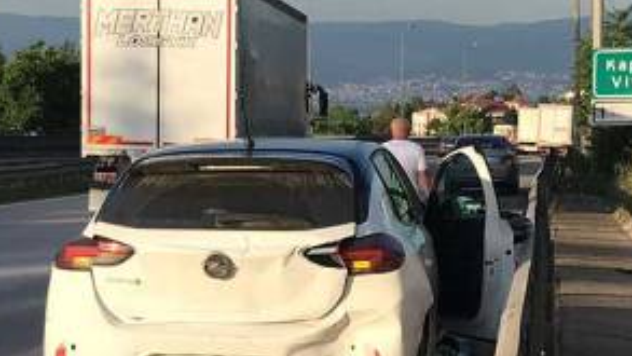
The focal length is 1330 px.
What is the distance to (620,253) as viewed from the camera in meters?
18.4

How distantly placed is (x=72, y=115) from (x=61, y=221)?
47802mm

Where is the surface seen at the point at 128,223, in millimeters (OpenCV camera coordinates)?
(-908, 221, 6493)

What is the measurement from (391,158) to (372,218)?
159 cm

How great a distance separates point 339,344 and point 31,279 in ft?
28.4

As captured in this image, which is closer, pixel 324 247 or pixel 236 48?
pixel 324 247

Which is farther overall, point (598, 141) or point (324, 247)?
point (598, 141)

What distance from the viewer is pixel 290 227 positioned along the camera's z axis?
6.35m

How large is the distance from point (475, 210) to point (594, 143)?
88.8 feet

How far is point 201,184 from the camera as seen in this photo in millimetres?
6716

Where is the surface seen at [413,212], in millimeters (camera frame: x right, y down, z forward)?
(567, 202, 7788)

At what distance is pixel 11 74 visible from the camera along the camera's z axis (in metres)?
69.0

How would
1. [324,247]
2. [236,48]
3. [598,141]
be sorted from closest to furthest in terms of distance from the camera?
1. [324,247]
2. [236,48]
3. [598,141]

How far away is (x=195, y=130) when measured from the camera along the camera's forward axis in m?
20.2

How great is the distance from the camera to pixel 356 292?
617 centimetres

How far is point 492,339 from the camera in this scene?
8.68m

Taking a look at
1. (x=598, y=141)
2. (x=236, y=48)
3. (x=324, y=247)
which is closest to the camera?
(x=324, y=247)

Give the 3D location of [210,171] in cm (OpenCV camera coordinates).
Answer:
(-53, -3, 671)

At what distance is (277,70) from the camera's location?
23.4m

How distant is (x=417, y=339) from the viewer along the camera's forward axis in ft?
20.7

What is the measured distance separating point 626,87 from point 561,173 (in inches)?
156

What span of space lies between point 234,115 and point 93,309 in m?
14.1

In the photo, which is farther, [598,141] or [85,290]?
[598,141]
